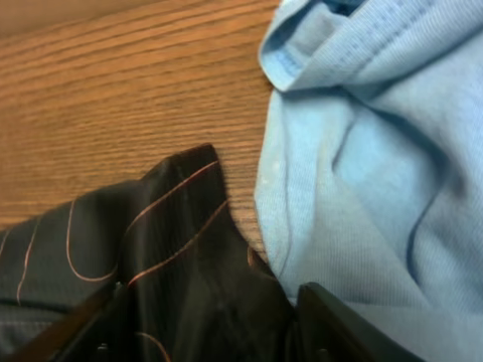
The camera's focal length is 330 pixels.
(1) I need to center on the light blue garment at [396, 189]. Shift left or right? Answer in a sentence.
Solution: The lateral correction needed for the light blue garment at [396, 189] is to the right.
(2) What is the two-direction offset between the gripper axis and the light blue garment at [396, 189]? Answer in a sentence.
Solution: The alignment correction needed for the light blue garment at [396, 189] in the gripper's own frame is 5.9 cm right and 2.6 cm up.
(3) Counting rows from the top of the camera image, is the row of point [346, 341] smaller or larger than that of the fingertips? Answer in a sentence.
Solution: The row number is larger for point [346, 341].
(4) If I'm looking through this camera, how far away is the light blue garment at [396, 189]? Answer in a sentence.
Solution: Along the camera's viewing axis, the light blue garment at [396, 189] is 10.3 cm out.
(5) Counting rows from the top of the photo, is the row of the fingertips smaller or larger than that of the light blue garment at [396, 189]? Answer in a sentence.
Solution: The row number is larger for the fingertips.
